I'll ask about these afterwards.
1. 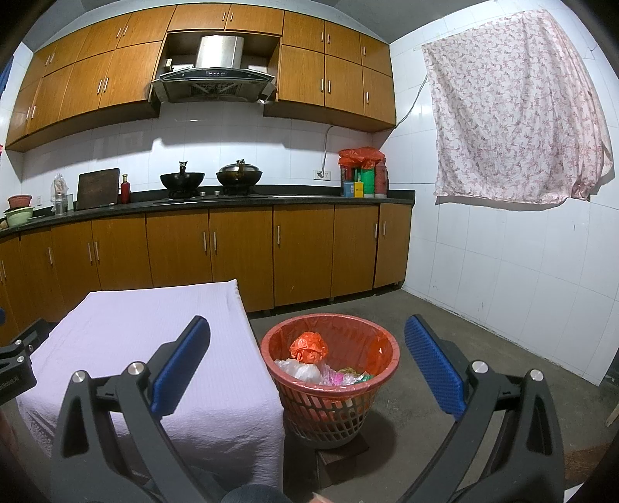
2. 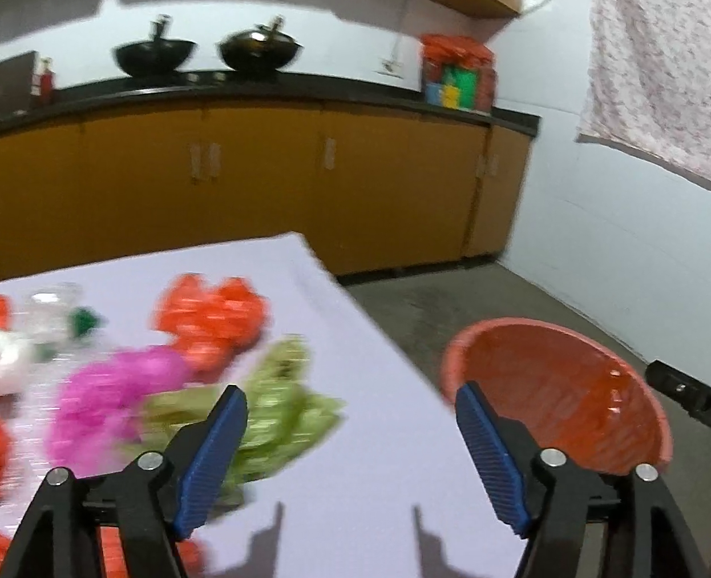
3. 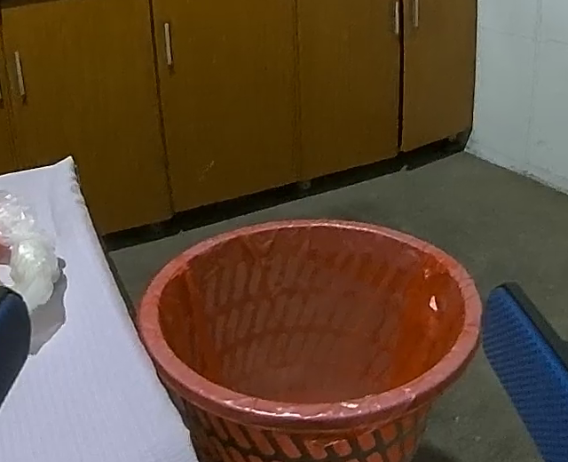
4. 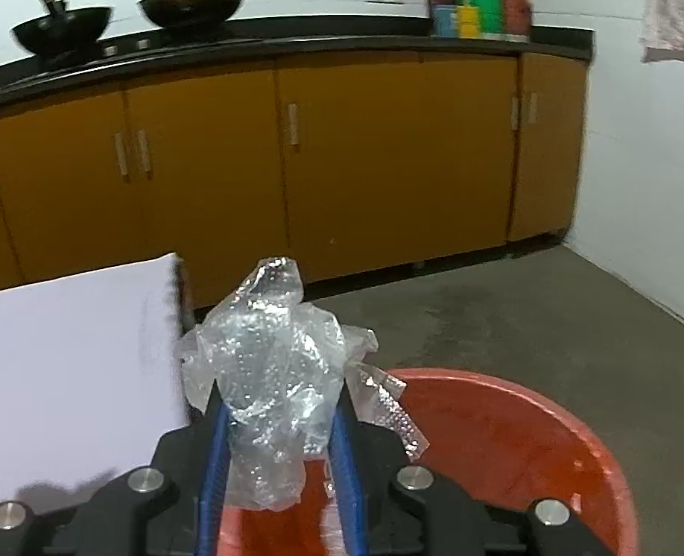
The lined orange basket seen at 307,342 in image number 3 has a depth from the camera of 0.60 m.
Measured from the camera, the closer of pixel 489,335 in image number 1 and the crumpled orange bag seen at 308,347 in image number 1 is the crumpled orange bag seen at 308,347 in image number 1.
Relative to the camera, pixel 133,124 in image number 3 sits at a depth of 1.35 m.
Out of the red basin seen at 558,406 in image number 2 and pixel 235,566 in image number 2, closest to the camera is pixel 235,566 in image number 2.
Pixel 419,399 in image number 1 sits 0.78 m from the camera.
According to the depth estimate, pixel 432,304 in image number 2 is 1.42 m from the camera.
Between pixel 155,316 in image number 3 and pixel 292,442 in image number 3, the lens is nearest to pixel 292,442 in image number 3.
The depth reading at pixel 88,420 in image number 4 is 0.31 m.
